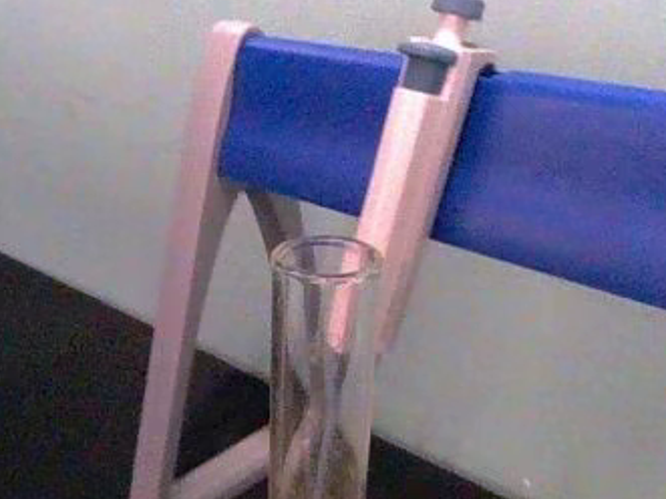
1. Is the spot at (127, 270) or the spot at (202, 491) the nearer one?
spot at (202, 491)
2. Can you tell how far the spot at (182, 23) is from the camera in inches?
21.8
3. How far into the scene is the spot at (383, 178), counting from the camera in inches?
11.5
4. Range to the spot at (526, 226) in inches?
11.5
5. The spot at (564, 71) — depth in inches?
15.8
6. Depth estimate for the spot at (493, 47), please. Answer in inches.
16.5
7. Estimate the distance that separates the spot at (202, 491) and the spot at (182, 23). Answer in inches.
12.5
